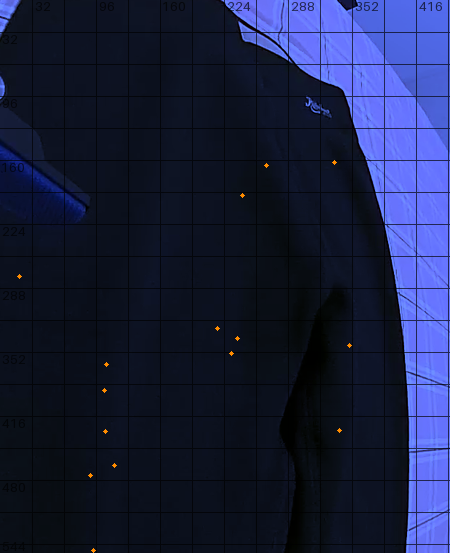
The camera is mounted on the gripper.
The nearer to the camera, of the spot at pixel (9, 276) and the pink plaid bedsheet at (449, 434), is the spot at pixel (9, 276).
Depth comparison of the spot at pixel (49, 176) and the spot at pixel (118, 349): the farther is the spot at pixel (118, 349).
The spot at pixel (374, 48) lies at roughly 712 mm from the camera.
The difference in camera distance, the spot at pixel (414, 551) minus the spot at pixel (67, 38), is 169 mm.
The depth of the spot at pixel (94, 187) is 194 mm.
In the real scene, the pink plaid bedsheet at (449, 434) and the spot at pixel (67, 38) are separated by 585 mm, point to point.
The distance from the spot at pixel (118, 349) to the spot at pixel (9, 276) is 55 mm.
